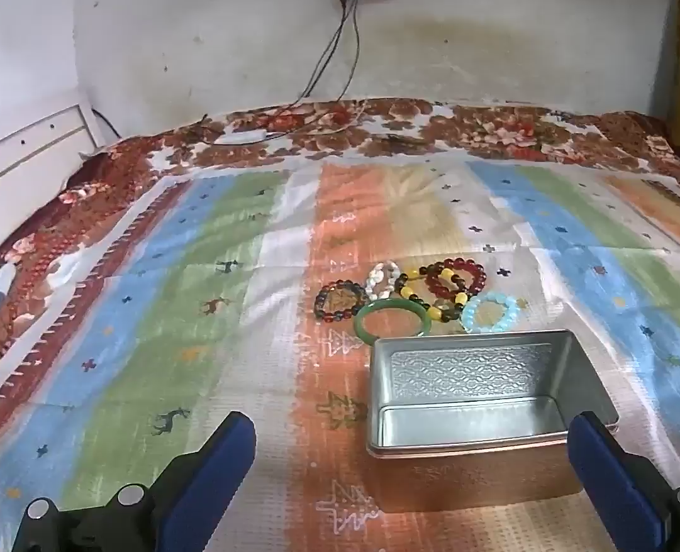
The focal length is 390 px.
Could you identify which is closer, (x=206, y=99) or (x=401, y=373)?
(x=401, y=373)

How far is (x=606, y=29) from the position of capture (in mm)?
897

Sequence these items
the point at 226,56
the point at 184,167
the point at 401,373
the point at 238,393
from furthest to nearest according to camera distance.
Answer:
the point at 226,56 → the point at 184,167 → the point at 238,393 → the point at 401,373

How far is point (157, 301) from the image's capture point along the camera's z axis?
432 mm

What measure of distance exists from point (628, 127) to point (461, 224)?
37.35 inches

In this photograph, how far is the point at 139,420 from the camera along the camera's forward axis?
27.8cm

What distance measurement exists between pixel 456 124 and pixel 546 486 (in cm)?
100.7

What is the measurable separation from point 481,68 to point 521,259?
2.954ft

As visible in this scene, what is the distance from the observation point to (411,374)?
0.265 m

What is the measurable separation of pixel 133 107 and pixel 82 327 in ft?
3.333

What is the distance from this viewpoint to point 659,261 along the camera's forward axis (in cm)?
43.7

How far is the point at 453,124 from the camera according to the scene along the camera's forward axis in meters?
0.997

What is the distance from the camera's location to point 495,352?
0.249m

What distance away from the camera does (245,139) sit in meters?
1.013

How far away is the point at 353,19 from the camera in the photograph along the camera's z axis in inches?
38.48

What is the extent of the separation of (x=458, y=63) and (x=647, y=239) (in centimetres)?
82.9

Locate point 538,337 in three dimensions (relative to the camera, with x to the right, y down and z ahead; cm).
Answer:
(13.5, 4.2, 23.8)

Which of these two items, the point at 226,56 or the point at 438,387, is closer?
the point at 438,387

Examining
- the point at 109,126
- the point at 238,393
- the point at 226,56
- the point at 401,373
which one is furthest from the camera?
the point at 109,126

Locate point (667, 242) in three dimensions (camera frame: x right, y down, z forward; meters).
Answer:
(0.556, -0.074, 0.491)

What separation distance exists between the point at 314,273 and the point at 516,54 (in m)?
1.065

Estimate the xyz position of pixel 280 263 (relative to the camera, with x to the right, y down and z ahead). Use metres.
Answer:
(-0.076, -0.017, 0.485)

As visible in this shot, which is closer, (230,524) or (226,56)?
(230,524)
